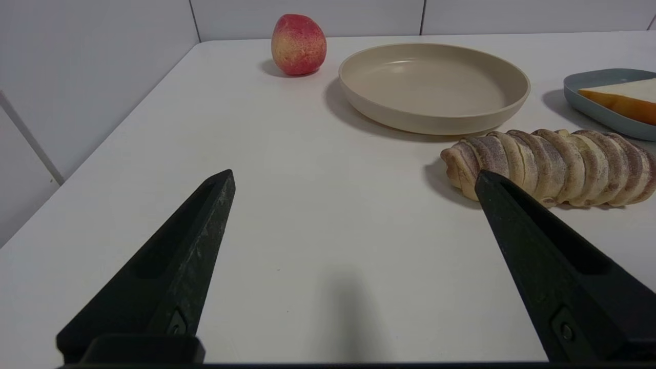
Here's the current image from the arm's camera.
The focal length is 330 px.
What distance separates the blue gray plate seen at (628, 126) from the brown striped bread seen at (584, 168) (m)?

0.133 m

